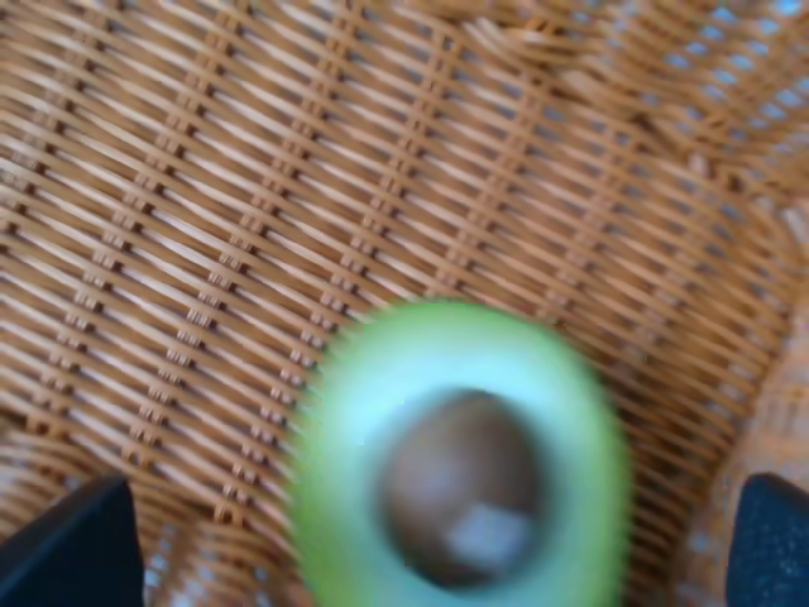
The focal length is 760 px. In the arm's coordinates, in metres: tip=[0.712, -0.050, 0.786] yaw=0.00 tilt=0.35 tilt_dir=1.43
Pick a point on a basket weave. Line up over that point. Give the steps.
Basket weave: pixel (253, 190)
Where the gripper would land: (413, 444)
Gap right in the picture ≈ -0.039 m
Gap up in the picture ≈ 0.059 m
Picture right, in the arm's axes = (cos(yaw), sin(yaw)) = (cos(0.00), sin(0.00)) = (1.000, 0.000)
Picture up, in the arm's axes = (-sin(yaw), cos(yaw)) = (0.000, 1.000)
Move = gap right × picture right + gap up × picture up = -0.039 × (1.000, 0.000) + 0.059 × (0.000, 1.000) = (-0.039, 0.059) m
Goal = tip + move = (0.712, -0.050) + (-0.039, 0.059) = (0.673, 0.009) m
Distance to move = √((-0.039)² + 0.059²) = 0.071 m
Lined up already (within 0.02 m)? 0.071 ≥ 0.02, so no
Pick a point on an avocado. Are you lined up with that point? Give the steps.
Avocado: pixel (462, 462)
Where the gripper would land: (413, 444)
Gap right in the picture ≈ 0.011 m
Gap up in the picture ≈ -0.003 m
Picture right, in the arm's axes = (cos(yaw), sin(yaw)) = (cos(0.00), sin(0.00)) = (1.000, 0.000)
Picture up, in the arm's axes = (-sin(yaw), cos(yaw)) = (0.000, 1.000)
Move = gap right × picture right + gap up × picture up = 0.011 × (1.000, 0.000) + (-0.003) × (0.000, 1.000) = (0.011, -0.003) m
Goal = tip + move = (0.712, -0.050) + (0.011, -0.003) = (0.723, -0.053) m
Distance to move = √(0.011² + (-0.003)²) = 0.011 m
Lined up (within 0.02 m)? 0.011 < 0.02, so yes
